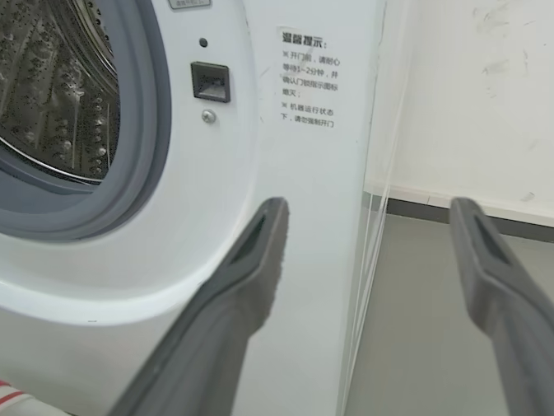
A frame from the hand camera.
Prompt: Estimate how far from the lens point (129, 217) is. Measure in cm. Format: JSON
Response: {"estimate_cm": 34.8}

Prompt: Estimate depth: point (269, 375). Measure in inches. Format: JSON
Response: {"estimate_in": 14.8}

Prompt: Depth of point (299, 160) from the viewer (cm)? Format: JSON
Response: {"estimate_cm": 23.8}

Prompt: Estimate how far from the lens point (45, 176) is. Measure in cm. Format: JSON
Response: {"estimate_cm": 46.8}

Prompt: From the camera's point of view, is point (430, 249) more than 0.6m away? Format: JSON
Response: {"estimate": true}

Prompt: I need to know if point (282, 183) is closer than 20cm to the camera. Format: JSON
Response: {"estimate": false}

